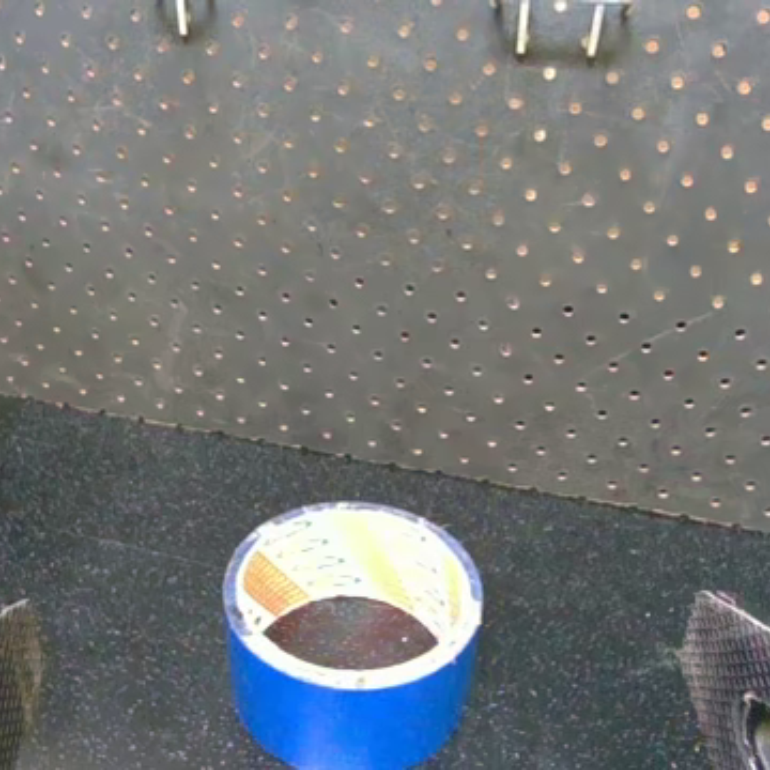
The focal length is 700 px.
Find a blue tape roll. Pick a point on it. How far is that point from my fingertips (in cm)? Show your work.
Where the fingertips would meet: at (366, 607), depth ≈ 9.9 cm
Blue tape roll: at (332, 717), depth ≈ 22.1 cm
Ahead = object depth − fingertip depth = 22.1 − 9.9 = 12.2 cm
Right of the fingertips ≈ -1.0 cm
Down from the fingertips ≈ 7.3 cm
Straight-line distance = √(ahead² + right² + down²) = √(12.2² + (-1.0)² + 7.3²) = 14.3 cm
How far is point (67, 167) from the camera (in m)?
0.369
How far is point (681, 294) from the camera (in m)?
0.319
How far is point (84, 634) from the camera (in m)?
0.288
